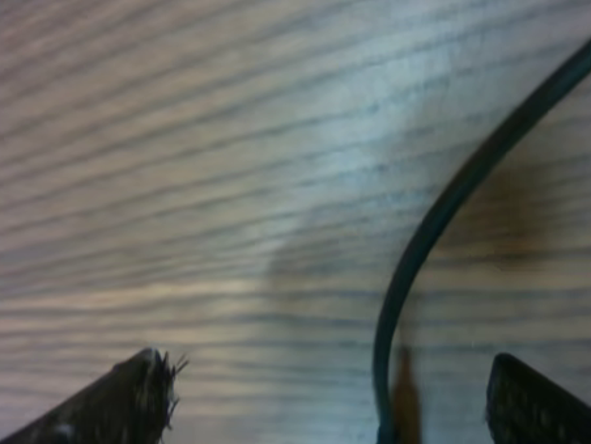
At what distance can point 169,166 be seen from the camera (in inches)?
5.78

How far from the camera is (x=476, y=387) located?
0.13 meters

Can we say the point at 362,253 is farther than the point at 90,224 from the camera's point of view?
No

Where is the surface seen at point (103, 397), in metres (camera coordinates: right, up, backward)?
(-0.032, -0.029, -0.074)

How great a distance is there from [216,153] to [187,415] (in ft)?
0.33

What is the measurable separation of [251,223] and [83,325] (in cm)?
8.4

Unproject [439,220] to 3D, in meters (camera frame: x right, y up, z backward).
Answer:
(0.043, 0.000, -0.123)

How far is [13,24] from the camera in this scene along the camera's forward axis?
155 mm

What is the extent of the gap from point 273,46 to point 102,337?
0.409 feet

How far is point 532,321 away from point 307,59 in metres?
0.10

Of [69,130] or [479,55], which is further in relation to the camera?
[69,130]

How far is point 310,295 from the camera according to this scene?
140 mm

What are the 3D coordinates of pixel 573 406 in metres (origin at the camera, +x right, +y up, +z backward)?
(0.045, -0.030, -0.065)

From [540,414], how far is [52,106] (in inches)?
6.72

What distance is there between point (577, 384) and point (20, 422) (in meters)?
0.22

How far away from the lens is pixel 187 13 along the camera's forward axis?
135mm

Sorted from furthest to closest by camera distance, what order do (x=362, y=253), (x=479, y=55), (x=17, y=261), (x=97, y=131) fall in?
(x=17, y=261), (x=97, y=131), (x=362, y=253), (x=479, y=55)

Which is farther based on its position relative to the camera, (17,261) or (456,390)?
(17,261)

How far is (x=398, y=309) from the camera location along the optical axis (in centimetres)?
13.2

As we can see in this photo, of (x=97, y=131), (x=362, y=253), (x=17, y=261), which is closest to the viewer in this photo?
(x=362, y=253)

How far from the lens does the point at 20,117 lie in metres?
0.16

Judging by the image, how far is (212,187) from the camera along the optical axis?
0.14m

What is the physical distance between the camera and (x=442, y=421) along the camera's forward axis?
0.439ft
